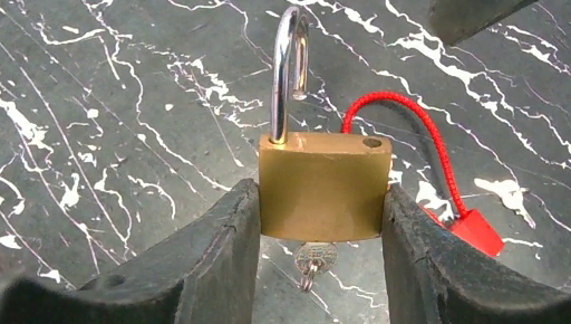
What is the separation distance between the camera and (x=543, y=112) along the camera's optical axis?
13.74 inches

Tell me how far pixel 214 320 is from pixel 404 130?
28.0 centimetres

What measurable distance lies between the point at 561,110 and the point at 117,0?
34.1 centimetres

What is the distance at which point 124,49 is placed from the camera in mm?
341

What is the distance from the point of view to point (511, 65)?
357 mm

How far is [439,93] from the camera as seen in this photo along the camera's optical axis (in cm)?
34.8

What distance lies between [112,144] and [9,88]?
7.8cm

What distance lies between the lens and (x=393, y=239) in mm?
110

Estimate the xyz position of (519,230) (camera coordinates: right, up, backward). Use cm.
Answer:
(16.3, -4.8, -32.5)

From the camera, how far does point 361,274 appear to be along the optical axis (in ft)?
1.02

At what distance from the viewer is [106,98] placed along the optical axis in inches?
13.04

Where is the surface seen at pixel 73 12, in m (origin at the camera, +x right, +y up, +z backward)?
(-0.148, 0.105, -0.346)

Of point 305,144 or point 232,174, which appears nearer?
point 305,144

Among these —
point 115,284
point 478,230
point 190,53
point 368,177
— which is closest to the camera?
point 115,284

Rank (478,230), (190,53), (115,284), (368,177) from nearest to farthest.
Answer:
(115,284)
(368,177)
(478,230)
(190,53)

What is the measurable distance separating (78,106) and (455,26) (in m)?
0.26

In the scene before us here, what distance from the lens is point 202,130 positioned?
1.082ft

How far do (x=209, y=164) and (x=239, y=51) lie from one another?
0.09 meters

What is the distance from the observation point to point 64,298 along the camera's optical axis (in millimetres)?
43

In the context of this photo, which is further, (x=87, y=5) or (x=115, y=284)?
(x=87, y=5)

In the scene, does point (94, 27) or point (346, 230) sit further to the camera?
point (94, 27)

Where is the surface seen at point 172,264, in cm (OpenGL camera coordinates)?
(-1.9, -1.7, -8.6)

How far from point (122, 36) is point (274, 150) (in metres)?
0.25
